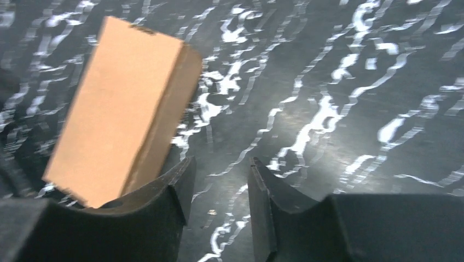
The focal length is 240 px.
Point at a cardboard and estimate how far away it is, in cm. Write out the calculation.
Location: (137, 87)
Edge pixels: (74, 100), (171, 137)
Span in pixels = √((171 − 74)² + (137 − 100)²) = 104 px
True span ≈ 10.5 cm
Distance from the camera = focal length × true span ÷ span in pixels = 240 × 10.5 ÷ 104 = 24.2 cm
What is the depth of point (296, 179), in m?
0.231
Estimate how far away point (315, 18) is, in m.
0.236
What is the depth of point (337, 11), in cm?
23.1
